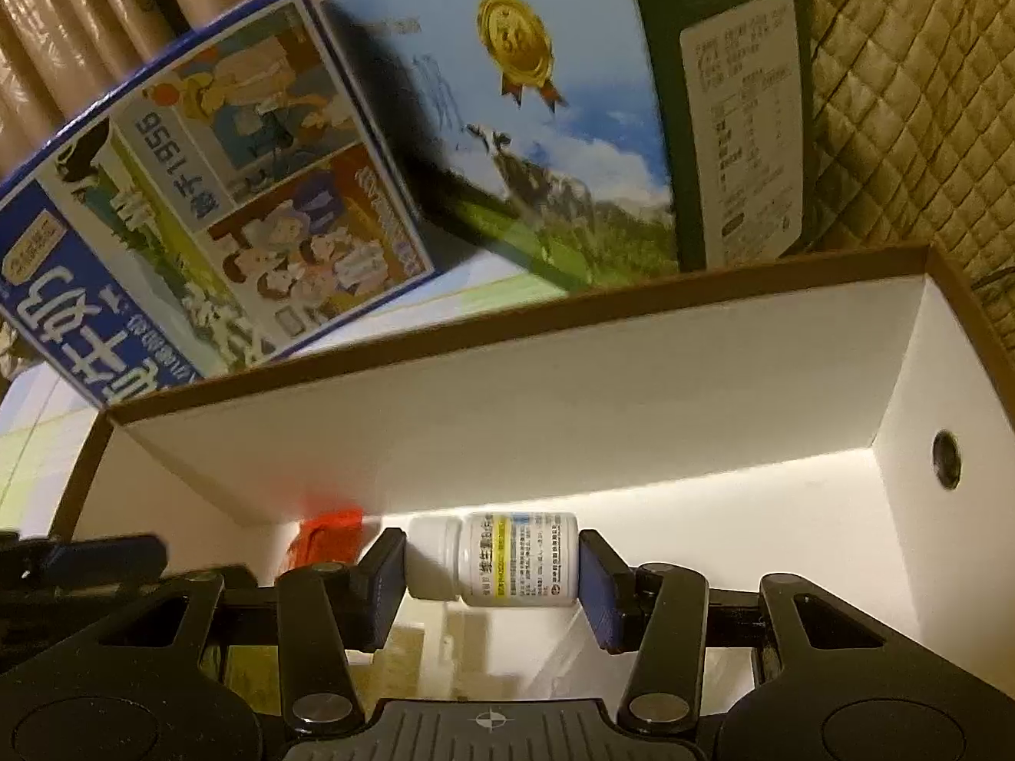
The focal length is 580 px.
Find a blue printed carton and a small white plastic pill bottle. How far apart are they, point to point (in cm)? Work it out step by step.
Blue printed carton: at (220, 211), depth ≈ 30.9 cm
Small white plastic pill bottle: at (489, 557), depth ≈ 13.1 cm
Offset across the image ≈ 22.4 cm
Depth offset = 30.9 - 13.1 = 17.8 cm
Distance = sqrt(offset across the image^2 + depth offset^2) = sqrt(22.4^2 + 17.8^2) = 28.6 cm
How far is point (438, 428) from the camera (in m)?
0.22
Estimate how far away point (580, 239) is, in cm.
28.9
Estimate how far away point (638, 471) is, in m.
0.24
